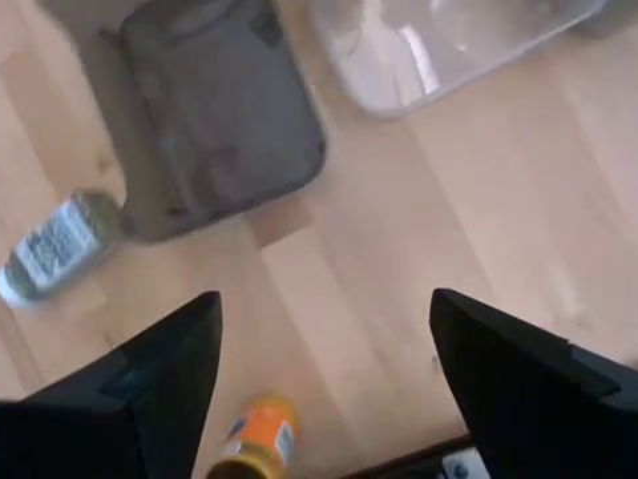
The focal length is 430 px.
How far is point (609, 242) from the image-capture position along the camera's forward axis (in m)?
0.303

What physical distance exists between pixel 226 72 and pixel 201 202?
4.02 inches

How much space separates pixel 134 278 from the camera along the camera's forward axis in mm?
349

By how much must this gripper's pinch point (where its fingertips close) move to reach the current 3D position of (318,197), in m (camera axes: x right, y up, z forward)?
(-0.002, 0.050, 0.215)

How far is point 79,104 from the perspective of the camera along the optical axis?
0.343 meters

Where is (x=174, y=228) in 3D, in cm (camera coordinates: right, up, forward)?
(-9.8, 0.8, 28.4)

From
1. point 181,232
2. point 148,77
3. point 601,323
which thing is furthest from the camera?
point 148,77

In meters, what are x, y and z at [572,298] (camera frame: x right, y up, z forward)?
(0.172, -0.040, 0.309)

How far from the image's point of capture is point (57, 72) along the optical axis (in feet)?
1.124

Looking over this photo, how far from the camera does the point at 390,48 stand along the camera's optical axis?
1.013ft

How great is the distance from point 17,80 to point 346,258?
1.047 feet

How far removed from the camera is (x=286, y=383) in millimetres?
340

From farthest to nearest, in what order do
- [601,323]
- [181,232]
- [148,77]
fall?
1. [148,77]
2. [601,323]
3. [181,232]

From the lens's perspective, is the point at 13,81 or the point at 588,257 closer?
the point at 588,257

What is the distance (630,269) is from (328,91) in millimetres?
237

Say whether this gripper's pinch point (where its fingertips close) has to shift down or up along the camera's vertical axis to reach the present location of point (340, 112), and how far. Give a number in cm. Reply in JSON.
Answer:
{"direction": "up", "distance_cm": 11.2}

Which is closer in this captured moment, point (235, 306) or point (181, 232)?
point (181, 232)

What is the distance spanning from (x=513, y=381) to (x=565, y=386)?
11 mm

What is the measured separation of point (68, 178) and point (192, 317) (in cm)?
33.1

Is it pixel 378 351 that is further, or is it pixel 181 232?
pixel 378 351

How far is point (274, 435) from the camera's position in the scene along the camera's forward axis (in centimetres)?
29.3

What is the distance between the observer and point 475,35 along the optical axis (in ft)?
0.990

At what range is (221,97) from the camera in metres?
0.327

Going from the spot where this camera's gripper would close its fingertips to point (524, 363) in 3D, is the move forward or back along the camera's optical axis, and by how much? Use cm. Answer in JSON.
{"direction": "back", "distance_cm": 3.5}

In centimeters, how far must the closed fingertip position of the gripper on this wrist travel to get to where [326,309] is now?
22.4

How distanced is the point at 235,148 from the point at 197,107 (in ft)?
0.149

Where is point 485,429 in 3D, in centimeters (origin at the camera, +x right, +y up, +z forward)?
(3.2, -3.6, 8.5)
